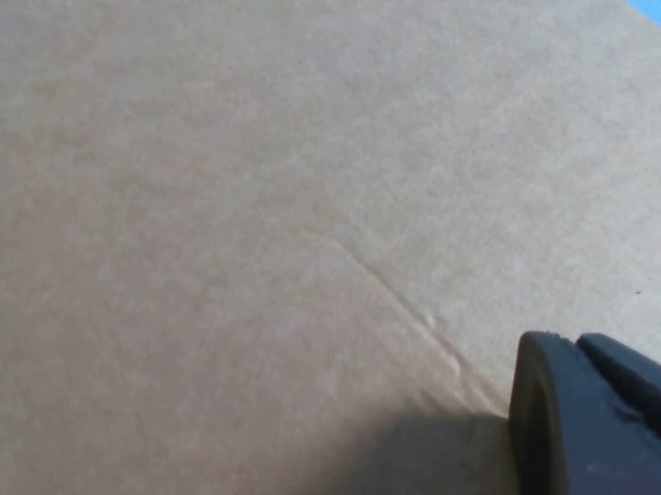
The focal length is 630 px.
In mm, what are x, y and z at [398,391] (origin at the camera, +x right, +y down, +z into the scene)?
(19, 40, 179)

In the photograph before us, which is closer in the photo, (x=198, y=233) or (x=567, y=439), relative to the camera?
(x=567, y=439)

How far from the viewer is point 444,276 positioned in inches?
7.97

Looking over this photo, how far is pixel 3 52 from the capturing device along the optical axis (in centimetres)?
22.1

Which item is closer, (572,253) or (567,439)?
(567,439)

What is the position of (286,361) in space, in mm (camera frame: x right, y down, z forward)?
(-13, 31, 178)

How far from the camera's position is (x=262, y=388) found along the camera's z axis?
172 mm

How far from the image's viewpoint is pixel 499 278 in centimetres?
20.6

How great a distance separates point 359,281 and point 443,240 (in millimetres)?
34

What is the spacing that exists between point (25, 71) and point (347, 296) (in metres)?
0.136

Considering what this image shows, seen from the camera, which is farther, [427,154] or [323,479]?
[427,154]

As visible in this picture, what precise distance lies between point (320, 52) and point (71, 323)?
14.2 centimetres

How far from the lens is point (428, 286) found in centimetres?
19.9

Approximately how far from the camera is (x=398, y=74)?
0.821 feet

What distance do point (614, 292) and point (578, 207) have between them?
3.5 cm

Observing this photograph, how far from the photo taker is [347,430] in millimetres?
171

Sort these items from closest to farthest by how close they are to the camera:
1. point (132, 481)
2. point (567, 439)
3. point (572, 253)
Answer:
point (567, 439) → point (132, 481) → point (572, 253)

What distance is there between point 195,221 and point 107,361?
2.00 inches

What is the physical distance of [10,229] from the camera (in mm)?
184

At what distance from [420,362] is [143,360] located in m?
0.079

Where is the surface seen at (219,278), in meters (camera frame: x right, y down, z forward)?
(-0.034, 0.008, 0.187)

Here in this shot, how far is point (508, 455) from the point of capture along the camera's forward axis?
175 mm

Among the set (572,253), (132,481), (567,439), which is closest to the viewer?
(567,439)
